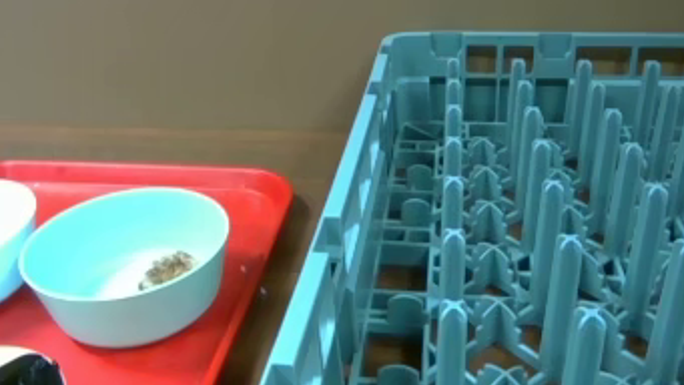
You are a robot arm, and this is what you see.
### Say the depth of the spot at pixel (205, 309). Answer in mm. Roughly is fine. Leave out the unit.
393

### When you look at this photo, can you tell me which of the two, the spot at pixel (225, 69) or the spot at pixel (450, 271), is positioned farther away from the camera that took it?
spot at pixel (225, 69)

### Quick one: depth of the spot at pixel (147, 147)? Answer in mm. Roughly is fine. Leave out the unit.
630

### closer to camera: the spot at pixel (468, 215) or the spot at pixel (145, 361)?
spot at pixel (145, 361)

### Where along the depth axis is the spot at pixel (444, 87), counting from the camera? Answer in mm. Roughly is fine. Leave out the unit.
587

